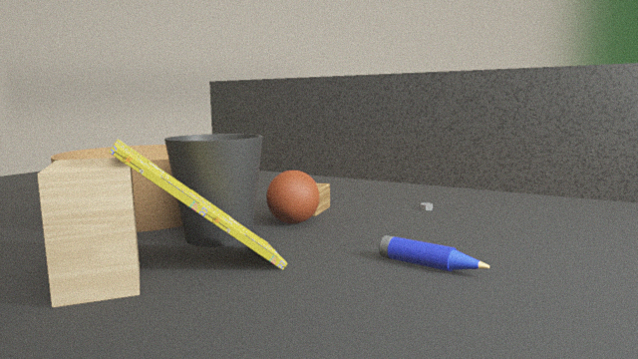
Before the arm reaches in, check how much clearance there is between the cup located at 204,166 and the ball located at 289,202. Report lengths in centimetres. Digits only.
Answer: 2
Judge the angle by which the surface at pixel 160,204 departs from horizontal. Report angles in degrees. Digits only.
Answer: 78
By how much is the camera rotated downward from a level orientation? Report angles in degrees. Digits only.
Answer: 9
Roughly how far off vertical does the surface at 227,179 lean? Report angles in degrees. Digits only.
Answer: 8
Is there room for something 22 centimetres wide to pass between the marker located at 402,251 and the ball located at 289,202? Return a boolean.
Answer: False
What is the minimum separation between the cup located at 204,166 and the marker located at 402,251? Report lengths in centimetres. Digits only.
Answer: 13
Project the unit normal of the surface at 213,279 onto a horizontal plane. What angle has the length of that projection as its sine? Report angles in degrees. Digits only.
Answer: 0
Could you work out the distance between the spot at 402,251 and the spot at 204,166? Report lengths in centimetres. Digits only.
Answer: 18
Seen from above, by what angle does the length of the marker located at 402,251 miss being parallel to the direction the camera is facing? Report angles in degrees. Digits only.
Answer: 52
